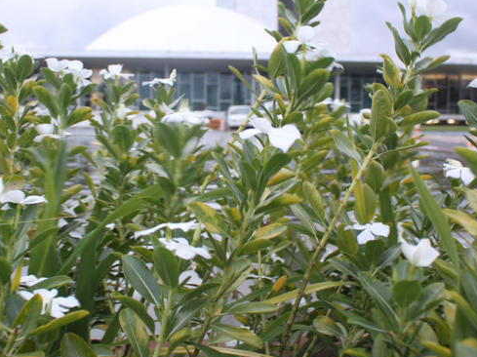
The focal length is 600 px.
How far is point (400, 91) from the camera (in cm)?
45.2
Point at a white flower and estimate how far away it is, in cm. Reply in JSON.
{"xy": [272, 133], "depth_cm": 41.4}
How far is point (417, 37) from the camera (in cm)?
44.9
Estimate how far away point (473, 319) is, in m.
0.39
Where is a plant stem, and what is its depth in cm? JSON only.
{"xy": [314, 260], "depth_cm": 43.2}
